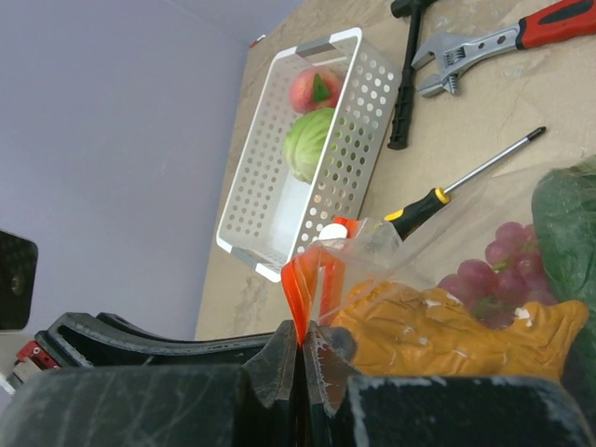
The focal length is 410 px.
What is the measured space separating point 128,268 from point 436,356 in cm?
69.9

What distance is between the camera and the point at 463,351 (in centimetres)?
17.7

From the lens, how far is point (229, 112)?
3.024 feet

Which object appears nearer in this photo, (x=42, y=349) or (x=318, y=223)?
(x=42, y=349)

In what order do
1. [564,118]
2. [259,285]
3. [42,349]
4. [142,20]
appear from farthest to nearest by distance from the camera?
1. [142,20]
2. [259,285]
3. [564,118]
4. [42,349]

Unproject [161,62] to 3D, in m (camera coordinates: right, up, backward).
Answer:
(-0.282, 0.332, -0.841)

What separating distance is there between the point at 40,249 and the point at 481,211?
68.7 centimetres

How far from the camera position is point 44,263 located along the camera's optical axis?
687 mm

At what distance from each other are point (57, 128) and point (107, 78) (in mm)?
139

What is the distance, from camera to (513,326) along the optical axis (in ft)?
0.60

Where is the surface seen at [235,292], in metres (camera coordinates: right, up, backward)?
(-0.109, -0.121, -0.704)

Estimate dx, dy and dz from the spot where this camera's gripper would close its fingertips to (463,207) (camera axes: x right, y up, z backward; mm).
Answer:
(151, 53, -222)

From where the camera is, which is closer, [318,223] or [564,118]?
[564,118]

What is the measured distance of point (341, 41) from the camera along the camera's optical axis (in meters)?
0.47

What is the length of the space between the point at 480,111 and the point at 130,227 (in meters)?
0.64

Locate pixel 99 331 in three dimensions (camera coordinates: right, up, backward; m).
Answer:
(-0.079, -0.043, -0.161)

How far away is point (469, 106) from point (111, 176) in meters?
0.64

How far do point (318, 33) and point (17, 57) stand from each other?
51.8 cm

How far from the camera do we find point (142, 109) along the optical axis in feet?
2.66

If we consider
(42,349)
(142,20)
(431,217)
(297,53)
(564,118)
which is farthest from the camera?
(142,20)

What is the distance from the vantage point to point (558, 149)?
31.8 cm

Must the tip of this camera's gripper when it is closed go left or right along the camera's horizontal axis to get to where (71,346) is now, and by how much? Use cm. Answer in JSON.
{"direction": "left", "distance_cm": 8.9}

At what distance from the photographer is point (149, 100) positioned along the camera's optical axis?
2.690ft

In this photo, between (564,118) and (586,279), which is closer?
(586,279)

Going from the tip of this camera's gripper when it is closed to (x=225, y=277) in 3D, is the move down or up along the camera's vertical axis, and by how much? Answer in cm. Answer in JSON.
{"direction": "down", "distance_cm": 6.3}

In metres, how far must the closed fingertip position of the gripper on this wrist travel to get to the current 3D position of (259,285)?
0.51

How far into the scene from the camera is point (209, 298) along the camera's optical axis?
78.8 cm
